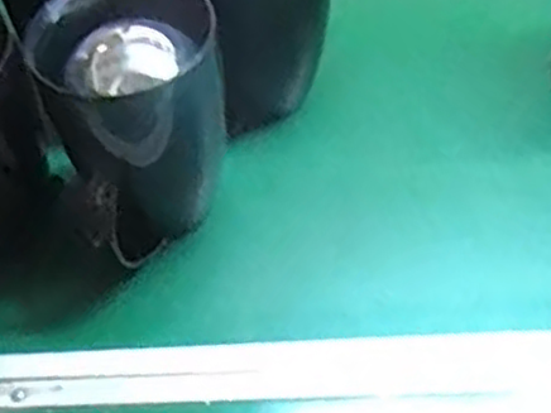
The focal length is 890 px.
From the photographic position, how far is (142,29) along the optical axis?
0.64 meters

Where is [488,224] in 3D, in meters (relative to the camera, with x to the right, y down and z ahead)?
(0.181, 0.015, 0.751)

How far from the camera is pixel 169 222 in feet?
2.29

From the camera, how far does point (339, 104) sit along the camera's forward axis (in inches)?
31.85

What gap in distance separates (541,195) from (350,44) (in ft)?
0.76

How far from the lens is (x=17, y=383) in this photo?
64.3cm

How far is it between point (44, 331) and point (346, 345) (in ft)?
0.75

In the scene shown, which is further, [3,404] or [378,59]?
[378,59]

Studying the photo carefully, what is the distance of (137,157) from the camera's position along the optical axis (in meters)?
0.63

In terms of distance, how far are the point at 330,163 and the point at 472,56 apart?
0.634ft

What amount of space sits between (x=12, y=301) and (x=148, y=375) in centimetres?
12.3

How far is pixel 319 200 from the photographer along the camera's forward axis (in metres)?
0.75

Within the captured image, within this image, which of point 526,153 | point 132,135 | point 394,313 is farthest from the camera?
point 526,153

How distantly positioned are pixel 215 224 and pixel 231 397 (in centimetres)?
15.4

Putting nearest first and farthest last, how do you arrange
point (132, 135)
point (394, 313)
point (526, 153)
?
point (132, 135), point (394, 313), point (526, 153)

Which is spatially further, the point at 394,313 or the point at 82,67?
the point at 394,313

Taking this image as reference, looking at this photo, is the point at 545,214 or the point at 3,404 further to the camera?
the point at 545,214

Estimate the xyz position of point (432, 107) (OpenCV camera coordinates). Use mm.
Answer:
(146, -91, 818)

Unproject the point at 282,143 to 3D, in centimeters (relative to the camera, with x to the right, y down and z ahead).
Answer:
(0.6, -5.5, 77.6)

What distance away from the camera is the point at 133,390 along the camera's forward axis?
2.080 feet

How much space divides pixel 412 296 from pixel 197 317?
0.17m

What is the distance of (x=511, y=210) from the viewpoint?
2.468ft

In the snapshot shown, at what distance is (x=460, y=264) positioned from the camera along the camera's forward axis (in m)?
0.73
